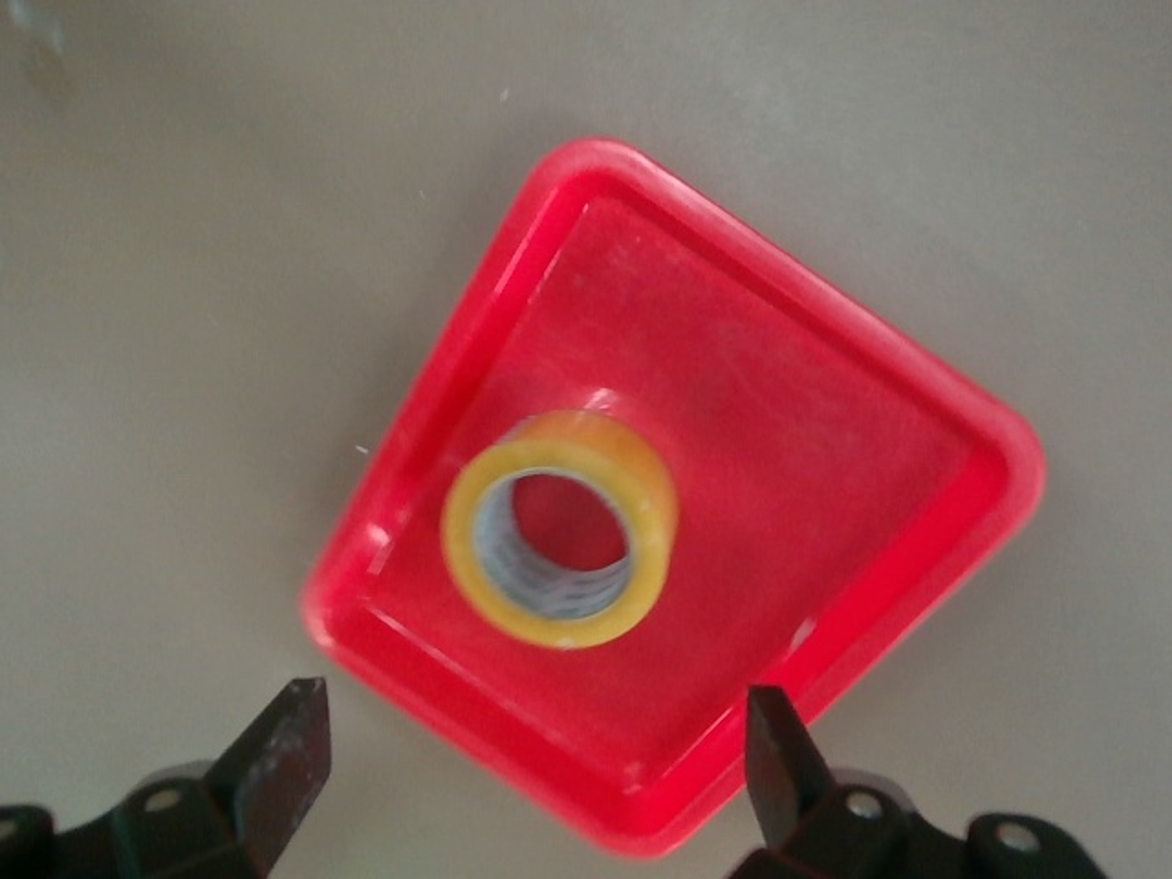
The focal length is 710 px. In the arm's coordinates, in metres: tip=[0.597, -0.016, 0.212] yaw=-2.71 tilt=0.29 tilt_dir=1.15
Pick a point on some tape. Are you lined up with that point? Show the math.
Tape: pixel (546, 603)
Spot straight below the gripper: (657, 435)
Offset right in the image: about -0.052 m
Offset up in the image: about -0.084 m
Image right, in the arm's axes = (cos(yaw), sin(yaw)) = (cos(-2.71), sin(-2.71)) = (-0.908, -0.418)
Image up, in the arm's axes = (-sin(yaw), cos(yaw)) = (0.418, -0.908)
Move = offset right * image right + offset up * image up = -0.052 * (-0.908, -0.418) + (-0.084) * (0.418, -0.908) = (0.012, 0.098) m
Target = tip + move = (0.597, -0.016) + (0.012, 0.098) = (0.609, 0.082) m
Length of the move = sqrt(0.012^2 + 0.098^2) = 0.099 m
Lined up (within 0.02 m)? 0.099 >= 0.02, so no
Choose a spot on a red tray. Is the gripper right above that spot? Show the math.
Red tray: pixel (848, 471)
Spot straight below the gripper: (657, 435)
Offset right in the image: about 0.093 m
Offset up in the image: about -0.012 m
Image right, in the arm's axes = (cos(yaw), sin(yaw)) = (cos(-2.71), sin(-2.71)) = (-0.908, -0.418)
Image up, in the arm's axes = (-sin(yaw), cos(yaw)) = (0.418, -0.908)
Move = offset right * image right + offset up * image up = 0.093 * (-0.908, -0.418) + (-0.012) * (0.418, -0.908) = (-0.089, -0.028) m
Target = tip + move = (0.597, -0.016) + (-0.089, -0.028) = (0.508, -0.044) m
Length of the move = sqrt((-0.089)^2 + (-0.028)^2) = 0.093 m
Lined up (within 0.02 m)? 0.093 >= 0.02, so no
